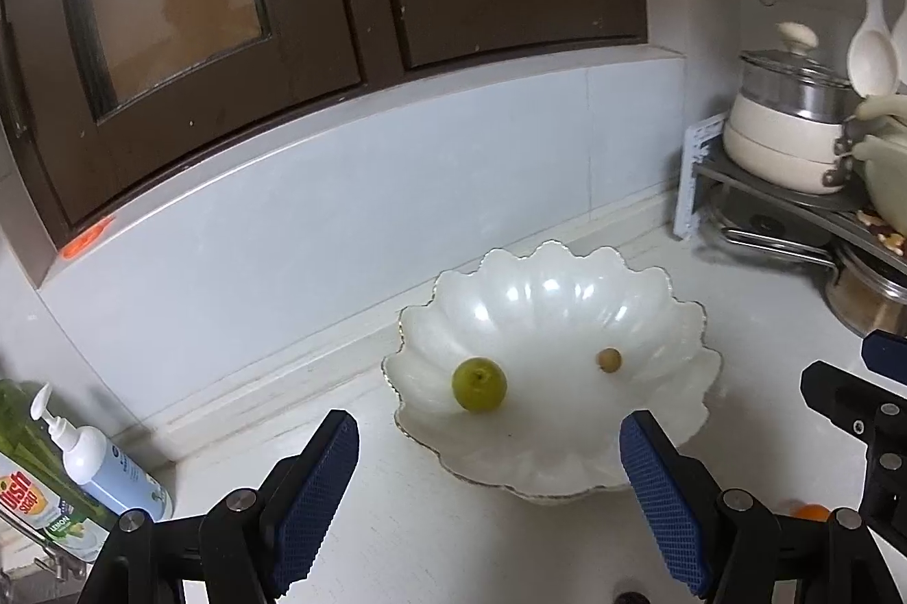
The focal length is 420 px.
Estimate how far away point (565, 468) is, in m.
0.32
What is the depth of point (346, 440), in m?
0.10
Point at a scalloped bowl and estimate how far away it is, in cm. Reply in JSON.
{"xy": [541, 313], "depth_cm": 45.0}
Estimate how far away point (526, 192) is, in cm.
44.7
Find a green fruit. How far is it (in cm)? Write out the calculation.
Pixel: (480, 385)
Opposite edges: (452, 384), (506, 384)
Apparent span = 506 - 452 = 54 px
Actual span ≈ 4.7 cm
Depth = focal length × actual span / apparent span = 420 × 4.7 / 54 = 36.6 cm
